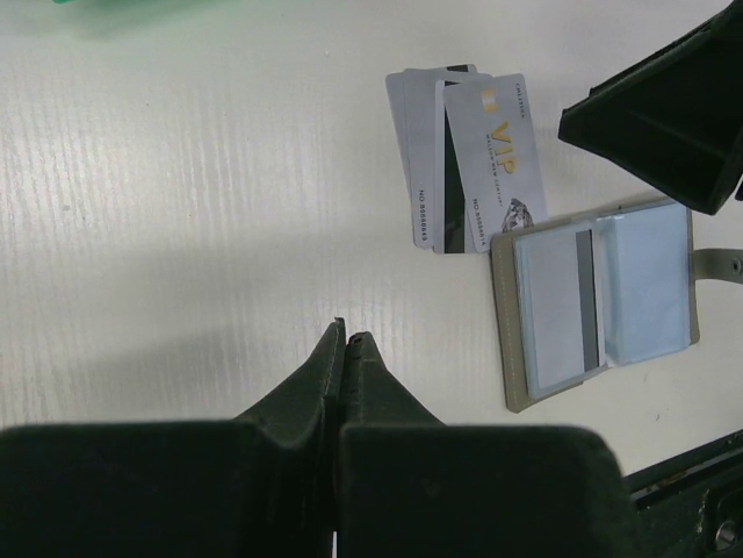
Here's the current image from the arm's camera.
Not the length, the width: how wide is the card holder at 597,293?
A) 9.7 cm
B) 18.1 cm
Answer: A
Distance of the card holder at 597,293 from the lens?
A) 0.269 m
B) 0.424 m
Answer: A
